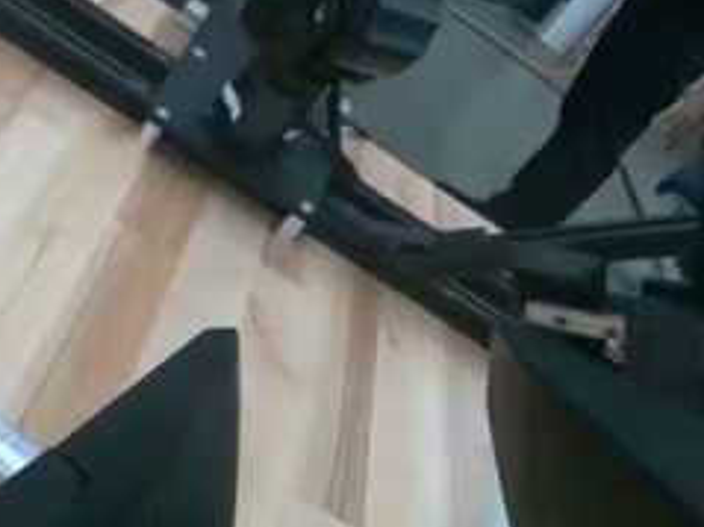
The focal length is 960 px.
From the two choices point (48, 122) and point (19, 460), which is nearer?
point (19, 460)

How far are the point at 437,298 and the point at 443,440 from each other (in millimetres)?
118

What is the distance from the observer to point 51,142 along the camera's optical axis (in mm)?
523

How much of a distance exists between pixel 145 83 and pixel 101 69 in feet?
0.103

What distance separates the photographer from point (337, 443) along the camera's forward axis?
0.497 metres

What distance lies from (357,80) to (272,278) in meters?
0.130

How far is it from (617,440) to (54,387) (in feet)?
1.181

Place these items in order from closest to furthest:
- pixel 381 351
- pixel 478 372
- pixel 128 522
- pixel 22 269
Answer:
pixel 128 522 < pixel 22 269 < pixel 381 351 < pixel 478 372

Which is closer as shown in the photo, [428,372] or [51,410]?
[51,410]

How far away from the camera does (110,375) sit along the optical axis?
43.0cm

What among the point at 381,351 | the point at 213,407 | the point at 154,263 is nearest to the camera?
the point at 213,407

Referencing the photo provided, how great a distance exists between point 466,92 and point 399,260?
318.1 centimetres

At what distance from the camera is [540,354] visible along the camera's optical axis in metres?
0.098

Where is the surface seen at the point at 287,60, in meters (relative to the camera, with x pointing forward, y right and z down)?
(0.562, -0.039, -0.121)

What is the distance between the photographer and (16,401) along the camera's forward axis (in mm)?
387

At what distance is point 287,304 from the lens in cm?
55.4

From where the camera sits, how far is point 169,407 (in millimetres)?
82

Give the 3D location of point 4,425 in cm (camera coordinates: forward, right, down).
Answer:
(37.3, -13.8, 6.4)

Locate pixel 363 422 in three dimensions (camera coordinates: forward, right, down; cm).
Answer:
(52.1, 0.5, 8.5)

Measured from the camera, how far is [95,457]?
72 millimetres

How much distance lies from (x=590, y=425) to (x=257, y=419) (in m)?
0.399

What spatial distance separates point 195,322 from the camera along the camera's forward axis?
1.613 ft

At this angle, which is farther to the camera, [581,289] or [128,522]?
[581,289]
